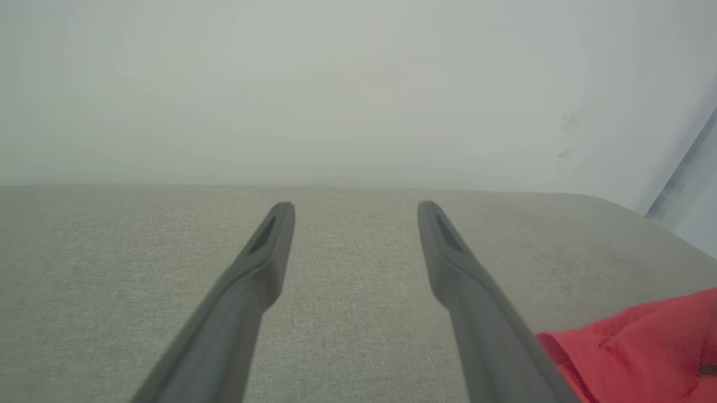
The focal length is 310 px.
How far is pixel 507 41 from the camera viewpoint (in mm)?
599

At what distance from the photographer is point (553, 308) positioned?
0.293 metres

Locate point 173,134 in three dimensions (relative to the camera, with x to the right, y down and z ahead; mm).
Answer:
(-325, -117, 549)

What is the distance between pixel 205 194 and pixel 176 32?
274mm

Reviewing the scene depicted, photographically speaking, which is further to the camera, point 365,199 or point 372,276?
point 365,199

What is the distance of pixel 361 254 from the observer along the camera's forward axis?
0.319 meters

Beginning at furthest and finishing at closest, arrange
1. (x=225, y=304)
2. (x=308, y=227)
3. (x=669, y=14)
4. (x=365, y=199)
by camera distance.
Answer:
(x=669, y=14) > (x=365, y=199) > (x=308, y=227) > (x=225, y=304)

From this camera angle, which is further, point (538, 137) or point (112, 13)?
point (538, 137)

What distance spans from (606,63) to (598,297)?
0.644 meters

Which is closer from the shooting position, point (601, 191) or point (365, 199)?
point (365, 199)

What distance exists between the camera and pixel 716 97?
822mm

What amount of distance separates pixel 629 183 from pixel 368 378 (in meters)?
1.120

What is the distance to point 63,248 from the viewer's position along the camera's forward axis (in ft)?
0.894

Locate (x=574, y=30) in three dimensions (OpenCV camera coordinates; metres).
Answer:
(0.456, -0.361, 0.619)

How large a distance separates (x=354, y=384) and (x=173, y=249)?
0.660 ft

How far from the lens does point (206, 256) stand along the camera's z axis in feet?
0.941

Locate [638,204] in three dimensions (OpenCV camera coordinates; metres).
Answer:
(0.936, 0.011, 0.996)

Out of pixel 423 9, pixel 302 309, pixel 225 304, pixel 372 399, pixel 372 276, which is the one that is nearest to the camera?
pixel 225 304

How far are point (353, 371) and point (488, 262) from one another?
196 mm

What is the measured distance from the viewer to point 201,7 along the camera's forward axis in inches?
18.12

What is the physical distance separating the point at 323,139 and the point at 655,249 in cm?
56.7

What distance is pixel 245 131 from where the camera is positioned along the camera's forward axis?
574 millimetres

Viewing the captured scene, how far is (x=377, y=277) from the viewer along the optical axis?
11.56 inches
